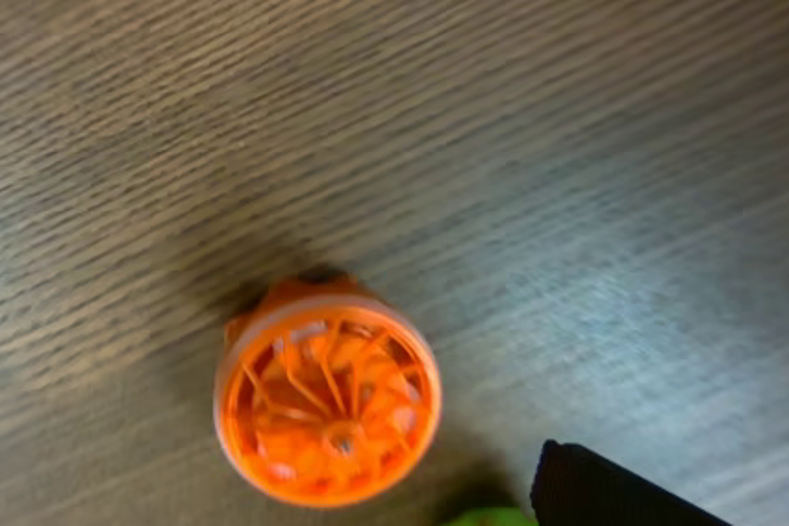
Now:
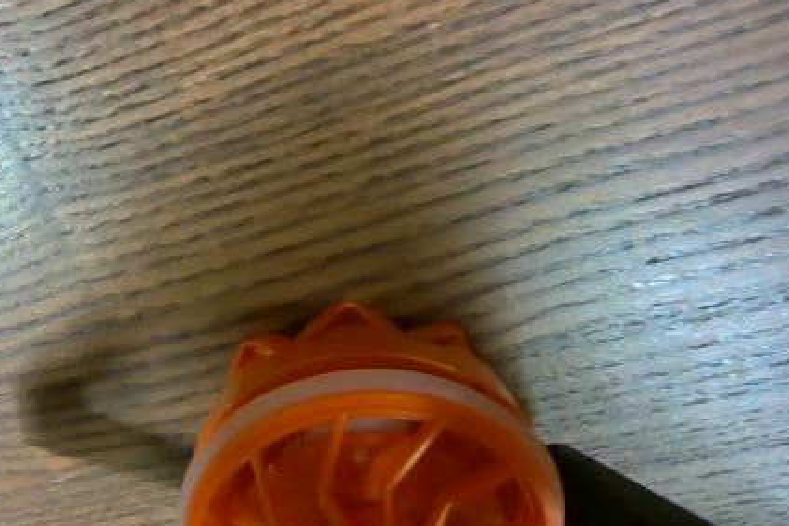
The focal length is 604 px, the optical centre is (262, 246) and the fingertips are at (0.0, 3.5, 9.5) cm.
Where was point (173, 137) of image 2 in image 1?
[10, 201]
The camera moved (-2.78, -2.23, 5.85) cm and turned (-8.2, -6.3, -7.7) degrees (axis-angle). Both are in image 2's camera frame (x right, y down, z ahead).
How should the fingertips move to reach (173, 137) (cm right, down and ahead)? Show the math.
In image 1: (10, 201)
Lens distortion: small
Without the rotation = (10, 201) rotated by (8.2, 6.3, 7.7) degrees = (93, 87)
Shift in x = 93 - 173 = -80 px
Pixels from centre = 93 - 262 = -169 px
Depth = (focal length · move right - pixels from centre · move ahead) / shift = (604 · (-2.78) - (-169) · 5.85) / (-80) = (-1679.12 - (-988.65)) / (-80) = -690.47 / (-80) = 8.6 cm
Right of the camera = (x - centre x) · depth / focal length = (173 - 262) · 8.6 / 604 = -1.3 cm
Down from the camera = (y - centre y) · depth / focal length = (137 - 246) · 8.6 / 604 = -1.6 cm
Offset = (right, down, depth) - fingertips = (-1.3, -1.6, 8.6) - (0.0, 3.5, 9.5) = (-1.3, -5.1, -0.9) cm
Between the fingers? no
